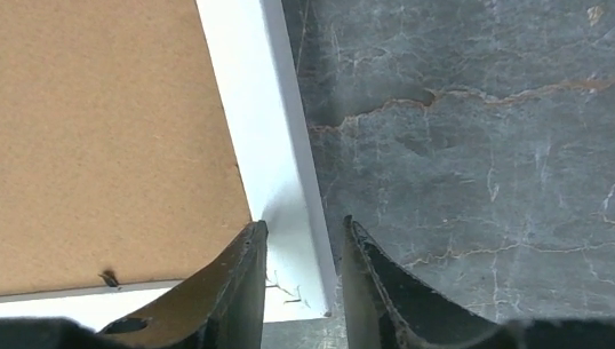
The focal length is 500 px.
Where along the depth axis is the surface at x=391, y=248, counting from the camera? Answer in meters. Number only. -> 0.18
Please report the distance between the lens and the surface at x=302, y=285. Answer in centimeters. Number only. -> 17
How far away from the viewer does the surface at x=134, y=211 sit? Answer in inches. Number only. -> 7
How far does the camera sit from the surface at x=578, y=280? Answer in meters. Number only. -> 0.18
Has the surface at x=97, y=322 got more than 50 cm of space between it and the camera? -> No
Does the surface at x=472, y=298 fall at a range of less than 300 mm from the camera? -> Yes
